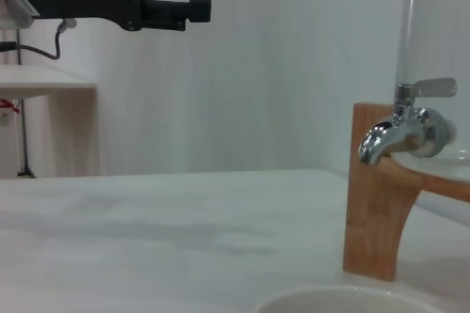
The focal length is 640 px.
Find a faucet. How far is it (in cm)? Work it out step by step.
Pixel: (405, 126)
Edge pixels: (403, 83), (411, 154)
Span in the image = √((411 − 403)² + (154 − 83)²) = 71 px
Actual span ≈ 4.8 cm
Distance from the camera = focal length × actual span / span in the image = 640 × 4.8 / 71 = 43.3 cm
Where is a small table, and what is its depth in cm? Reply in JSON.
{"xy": [11, 80], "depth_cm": 226.3}
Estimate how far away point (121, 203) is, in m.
0.718
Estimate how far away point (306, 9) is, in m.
1.012
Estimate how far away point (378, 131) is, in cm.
42.0
